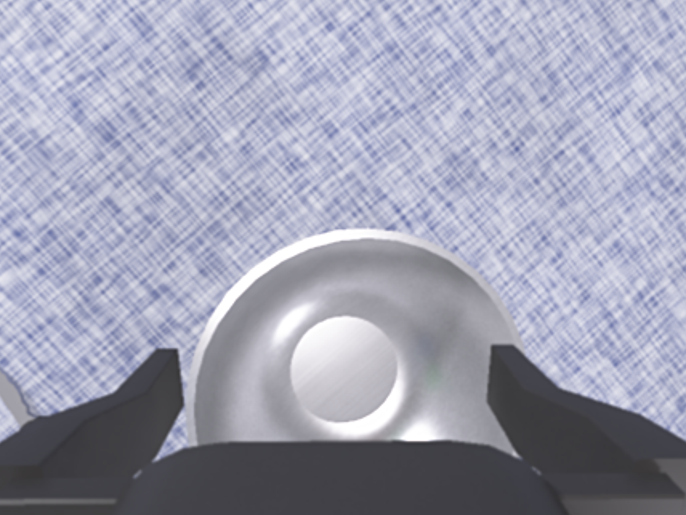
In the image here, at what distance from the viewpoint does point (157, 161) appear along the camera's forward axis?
215mm

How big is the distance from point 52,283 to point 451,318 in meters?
0.177

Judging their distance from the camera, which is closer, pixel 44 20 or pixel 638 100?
pixel 44 20

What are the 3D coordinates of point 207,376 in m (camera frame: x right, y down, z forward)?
(-0.052, 0.045, 0.182)

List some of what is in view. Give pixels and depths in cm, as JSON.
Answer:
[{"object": "bowl", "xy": [351, 347], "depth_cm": 22.7}]

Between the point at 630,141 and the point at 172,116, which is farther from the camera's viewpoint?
the point at 630,141

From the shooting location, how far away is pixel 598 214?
0.815 ft

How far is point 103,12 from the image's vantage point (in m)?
0.209

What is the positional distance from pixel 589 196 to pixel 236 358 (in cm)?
18.9

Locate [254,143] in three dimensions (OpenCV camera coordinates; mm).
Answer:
(-41, -52, 221)

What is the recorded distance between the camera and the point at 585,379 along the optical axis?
0.823ft

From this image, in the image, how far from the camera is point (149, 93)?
213 mm

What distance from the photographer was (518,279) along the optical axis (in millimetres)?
243

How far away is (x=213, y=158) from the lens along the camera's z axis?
0.218 meters

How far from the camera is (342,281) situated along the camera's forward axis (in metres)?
0.217

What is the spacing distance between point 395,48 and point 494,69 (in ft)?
0.162

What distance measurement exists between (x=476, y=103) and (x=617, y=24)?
0.270ft
